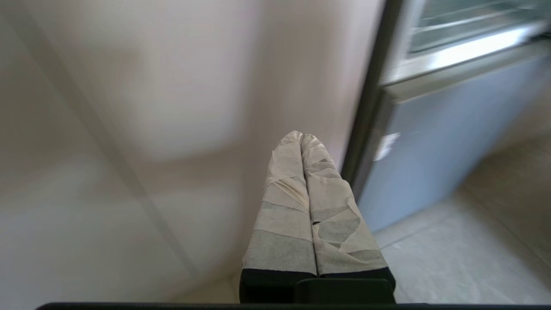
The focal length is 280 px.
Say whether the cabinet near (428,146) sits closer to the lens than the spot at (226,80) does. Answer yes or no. No.
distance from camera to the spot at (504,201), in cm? 134.7 centimetres.
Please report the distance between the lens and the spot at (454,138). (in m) 0.855 metres.
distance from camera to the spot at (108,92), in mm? 404 millimetres.
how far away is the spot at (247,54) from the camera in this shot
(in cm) 45.5 centimetres.
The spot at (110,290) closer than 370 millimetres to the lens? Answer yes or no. No.
